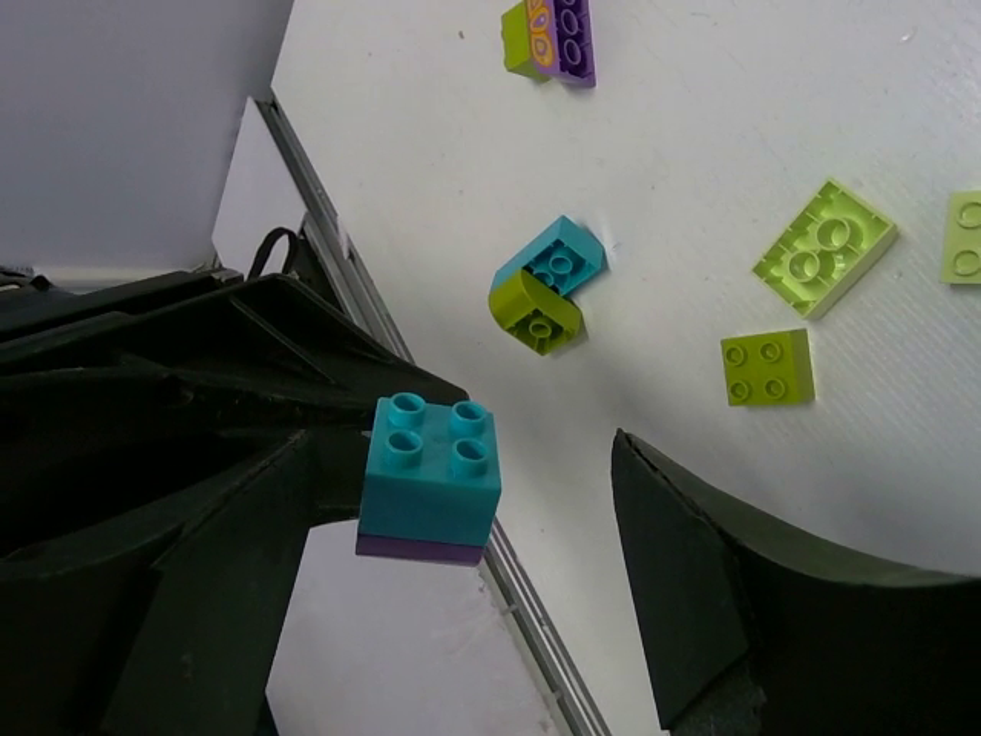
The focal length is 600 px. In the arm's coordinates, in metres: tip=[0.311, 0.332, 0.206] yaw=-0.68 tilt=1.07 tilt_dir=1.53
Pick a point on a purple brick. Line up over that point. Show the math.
Purple brick: at (370, 545)
Spot straight below the gripper: (465, 443)
Gap right in the image ~ -0.014 m
Gap up in the image ~ -0.026 m
Image right, in the arm's axes = (cos(yaw), sin(yaw)) = (cos(-0.68), sin(-0.68)) = (0.778, -0.629)
Image up, in the arm's axes = (-sin(yaw), cos(yaw)) = (0.629, 0.778)
Move = gap right * image right + gap up * image up = -0.014 * (0.778, -0.629) + (-0.026) * (0.629, 0.778) = (-0.027, -0.011) m
Target = tip + move = (0.311, 0.332) + (-0.027, -0.011) = (0.284, 0.321) m
Length of the move = sqrt((-0.027)**2 + (-0.011)**2) = 0.029 m
Lined up before the move (within 0.02 m)? 0.029 >= 0.02, so no
